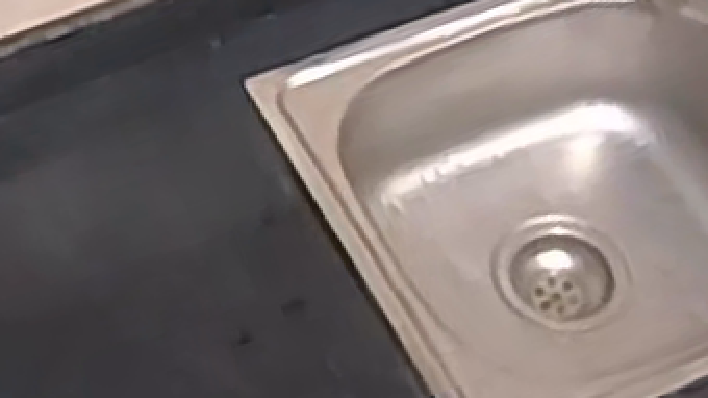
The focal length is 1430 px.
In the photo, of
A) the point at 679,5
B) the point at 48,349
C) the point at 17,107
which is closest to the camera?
the point at 48,349

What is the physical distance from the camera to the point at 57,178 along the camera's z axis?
996mm

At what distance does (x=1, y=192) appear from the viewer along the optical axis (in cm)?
98.3

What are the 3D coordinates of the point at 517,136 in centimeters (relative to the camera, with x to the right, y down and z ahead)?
(14.3, -5.5, 126.2)

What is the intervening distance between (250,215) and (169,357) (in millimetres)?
137

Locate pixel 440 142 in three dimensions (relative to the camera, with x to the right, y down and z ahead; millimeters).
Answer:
(77, -50, 1274)

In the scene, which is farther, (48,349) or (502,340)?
(502,340)

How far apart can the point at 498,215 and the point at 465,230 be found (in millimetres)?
35

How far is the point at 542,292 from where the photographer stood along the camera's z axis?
1.203 metres

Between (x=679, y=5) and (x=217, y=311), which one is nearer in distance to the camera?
(x=217, y=311)

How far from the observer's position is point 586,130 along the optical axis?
1257 millimetres

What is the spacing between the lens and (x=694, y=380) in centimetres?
96.8

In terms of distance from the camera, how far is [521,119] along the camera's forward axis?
1.261 m

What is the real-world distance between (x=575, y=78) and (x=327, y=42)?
22.9 centimetres

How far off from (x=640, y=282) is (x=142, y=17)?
1.552ft

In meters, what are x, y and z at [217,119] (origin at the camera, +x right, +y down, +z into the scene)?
(-0.102, -0.059, 1.065)

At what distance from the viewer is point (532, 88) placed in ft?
4.112

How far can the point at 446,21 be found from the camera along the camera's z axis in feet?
3.792

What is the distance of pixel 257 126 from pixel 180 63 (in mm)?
76

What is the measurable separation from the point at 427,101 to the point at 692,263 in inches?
10.48

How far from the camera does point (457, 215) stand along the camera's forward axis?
3.966 ft

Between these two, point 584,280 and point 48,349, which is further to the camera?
point 584,280

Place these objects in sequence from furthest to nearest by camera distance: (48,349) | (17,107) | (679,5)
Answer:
(679,5) → (17,107) → (48,349)
